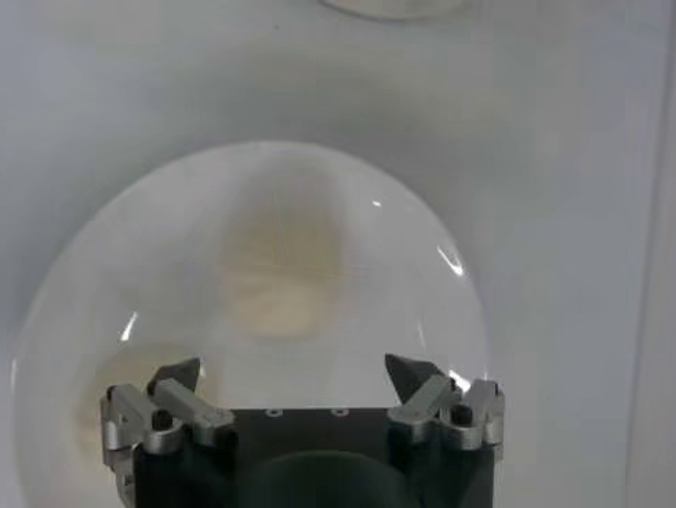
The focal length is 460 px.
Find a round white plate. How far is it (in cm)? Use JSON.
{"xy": [266, 261], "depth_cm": 30.0}
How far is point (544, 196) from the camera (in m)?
0.38
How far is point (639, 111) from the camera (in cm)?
40.4
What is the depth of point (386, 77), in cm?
33.0
